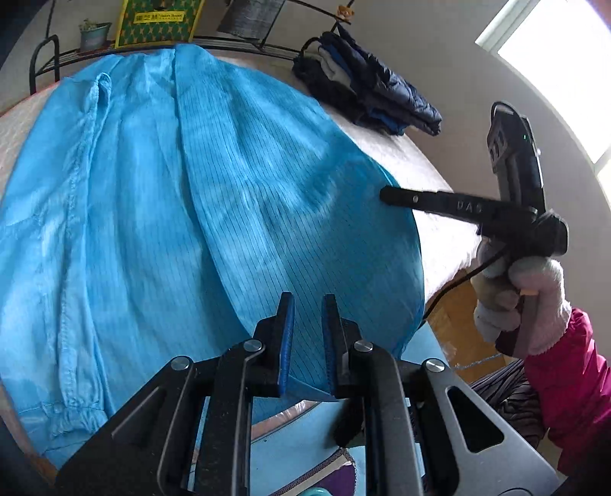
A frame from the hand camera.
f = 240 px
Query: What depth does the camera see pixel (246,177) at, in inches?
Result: about 9.3 inches
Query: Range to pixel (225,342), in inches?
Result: about 5.9 inches
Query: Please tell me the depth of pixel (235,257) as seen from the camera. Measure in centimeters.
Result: about 18.6 centimeters
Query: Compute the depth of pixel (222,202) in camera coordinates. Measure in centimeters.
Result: about 20.9 centimeters
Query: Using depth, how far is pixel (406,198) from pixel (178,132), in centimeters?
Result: about 26.1 centimeters
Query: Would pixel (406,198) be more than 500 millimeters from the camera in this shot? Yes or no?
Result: no
